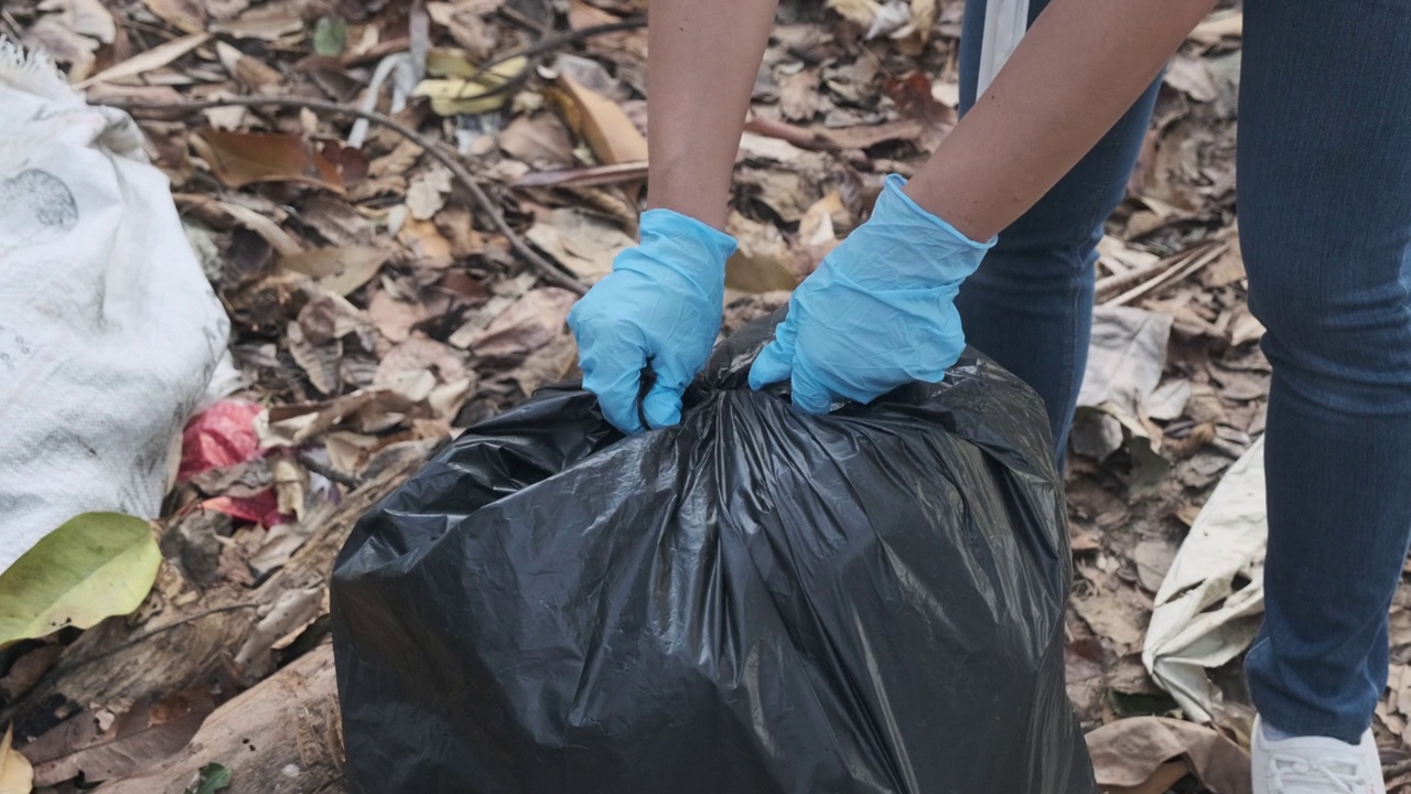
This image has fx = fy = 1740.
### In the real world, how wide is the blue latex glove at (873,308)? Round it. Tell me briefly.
Roughly 10 cm.

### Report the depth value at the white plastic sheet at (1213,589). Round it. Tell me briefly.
Around 142 cm.

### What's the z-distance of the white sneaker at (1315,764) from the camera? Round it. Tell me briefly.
Looks like 119 cm.

